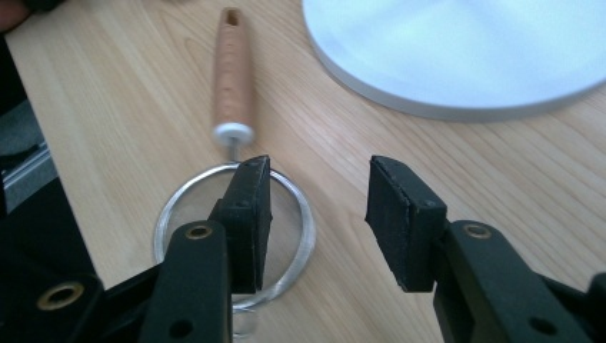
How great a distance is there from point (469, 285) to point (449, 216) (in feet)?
0.318

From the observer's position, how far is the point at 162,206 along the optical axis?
181 millimetres

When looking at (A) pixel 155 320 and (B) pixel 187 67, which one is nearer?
(A) pixel 155 320

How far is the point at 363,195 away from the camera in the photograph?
0.160 metres

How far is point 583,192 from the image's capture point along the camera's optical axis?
0.141m

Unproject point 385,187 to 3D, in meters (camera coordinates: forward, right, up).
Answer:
(0.089, 0.024, -0.005)

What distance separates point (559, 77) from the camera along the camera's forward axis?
155mm

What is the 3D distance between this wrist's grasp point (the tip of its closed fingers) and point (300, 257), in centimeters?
5.5

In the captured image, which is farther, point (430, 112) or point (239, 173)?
point (430, 112)

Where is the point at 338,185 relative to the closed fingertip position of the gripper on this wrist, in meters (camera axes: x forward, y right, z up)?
(0.053, 0.010, -0.001)

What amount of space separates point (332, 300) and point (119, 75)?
0.739 ft

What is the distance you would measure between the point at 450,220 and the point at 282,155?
0.094 meters

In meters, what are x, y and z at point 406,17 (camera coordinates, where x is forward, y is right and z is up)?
(0.192, 0.065, 0.095)

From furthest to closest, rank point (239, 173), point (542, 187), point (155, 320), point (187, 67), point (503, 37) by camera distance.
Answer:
point (187, 67)
point (503, 37)
point (542, 187)
point (239, 173)
point (155, 320)

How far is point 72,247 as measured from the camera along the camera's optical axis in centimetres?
27.3

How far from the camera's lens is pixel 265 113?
0.194m

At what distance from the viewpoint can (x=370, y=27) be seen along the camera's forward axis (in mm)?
193

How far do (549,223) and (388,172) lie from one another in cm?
10.1

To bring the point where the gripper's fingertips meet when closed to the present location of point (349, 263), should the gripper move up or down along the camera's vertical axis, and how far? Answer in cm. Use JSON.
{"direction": "down", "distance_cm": 3.7}

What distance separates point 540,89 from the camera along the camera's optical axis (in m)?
0.154

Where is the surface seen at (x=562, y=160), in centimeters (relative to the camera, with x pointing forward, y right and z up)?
(14.8, 12.5, 0.5)

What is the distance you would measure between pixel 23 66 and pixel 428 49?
327 millimetres

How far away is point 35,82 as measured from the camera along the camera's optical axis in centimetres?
25.5

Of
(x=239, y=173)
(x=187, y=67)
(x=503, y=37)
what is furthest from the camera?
(x=187, y=67)

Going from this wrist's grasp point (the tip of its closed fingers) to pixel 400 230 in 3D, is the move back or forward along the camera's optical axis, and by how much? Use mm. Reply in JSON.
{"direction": "back", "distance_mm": 34}

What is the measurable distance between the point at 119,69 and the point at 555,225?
29.4 centimetres
